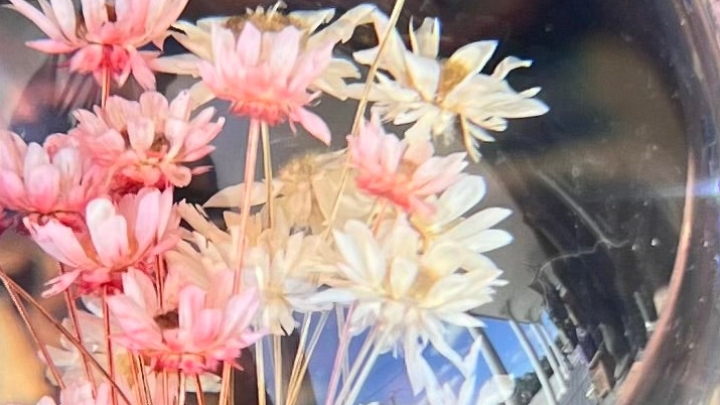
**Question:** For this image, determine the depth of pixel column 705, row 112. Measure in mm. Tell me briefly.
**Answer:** I'd say 142 mm.

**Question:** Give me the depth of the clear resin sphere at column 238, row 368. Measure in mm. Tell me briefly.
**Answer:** That's 133 mm.

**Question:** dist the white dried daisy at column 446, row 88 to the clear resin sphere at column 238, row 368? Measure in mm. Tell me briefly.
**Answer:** ~25 mm

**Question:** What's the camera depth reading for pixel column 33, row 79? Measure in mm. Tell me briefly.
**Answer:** That's 137 mm.

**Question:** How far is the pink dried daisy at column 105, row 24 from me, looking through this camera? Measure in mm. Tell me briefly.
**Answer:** Approximately 137 mm.

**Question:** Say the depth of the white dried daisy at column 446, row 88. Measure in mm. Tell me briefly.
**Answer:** About 137 mm from the camera.

